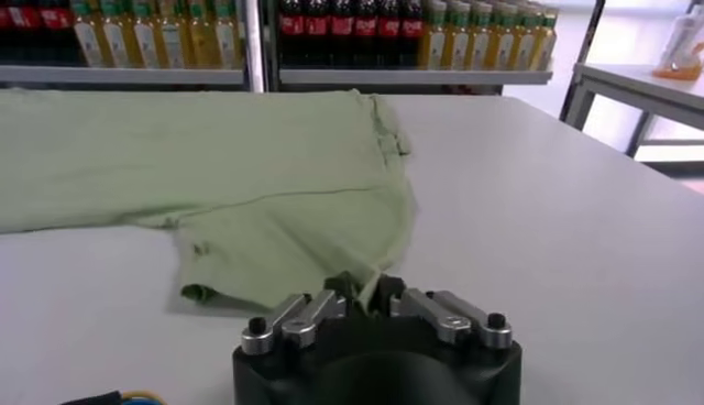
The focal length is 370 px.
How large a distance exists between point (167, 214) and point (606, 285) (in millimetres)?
343

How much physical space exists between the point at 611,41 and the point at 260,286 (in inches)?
84.47

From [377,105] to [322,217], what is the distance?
306 mm

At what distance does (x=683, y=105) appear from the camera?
769 millimetres

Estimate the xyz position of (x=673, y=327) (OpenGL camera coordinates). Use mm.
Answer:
(202, -76, -230)

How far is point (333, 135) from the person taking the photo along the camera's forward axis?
0.46 m

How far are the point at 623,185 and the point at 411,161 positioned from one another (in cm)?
22.6

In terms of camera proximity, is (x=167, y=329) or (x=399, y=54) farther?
(x=399, y=54)

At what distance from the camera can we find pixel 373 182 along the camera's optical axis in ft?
1.18

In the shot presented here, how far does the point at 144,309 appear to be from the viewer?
0.22 metres

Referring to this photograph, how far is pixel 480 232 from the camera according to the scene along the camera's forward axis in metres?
0.30

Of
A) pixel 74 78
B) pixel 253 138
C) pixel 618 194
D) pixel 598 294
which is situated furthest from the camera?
pixel 74 78

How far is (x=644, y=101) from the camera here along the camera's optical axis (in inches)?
33.41

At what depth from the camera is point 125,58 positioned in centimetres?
101.7

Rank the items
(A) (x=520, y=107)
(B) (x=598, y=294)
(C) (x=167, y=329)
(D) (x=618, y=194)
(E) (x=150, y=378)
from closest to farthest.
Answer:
(E) (x=150, y=378) < (C) (x=167, y=329) < (B) (x=598, y=294) < (D) (x=618, y=194) < (A) (x=520, y=107)

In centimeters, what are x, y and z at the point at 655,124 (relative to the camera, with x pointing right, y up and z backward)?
(173.0, 47.4, -209.1)

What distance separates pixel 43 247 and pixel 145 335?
0.13 m

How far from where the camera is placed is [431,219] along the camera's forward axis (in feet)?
1.04

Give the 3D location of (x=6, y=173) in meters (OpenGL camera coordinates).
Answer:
(-0.332, 0.032, -0.344)

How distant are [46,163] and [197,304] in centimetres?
27.0

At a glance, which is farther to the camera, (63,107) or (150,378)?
(63,107)

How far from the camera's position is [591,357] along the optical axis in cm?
20.8

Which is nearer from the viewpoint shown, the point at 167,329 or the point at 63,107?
the point at 167,329
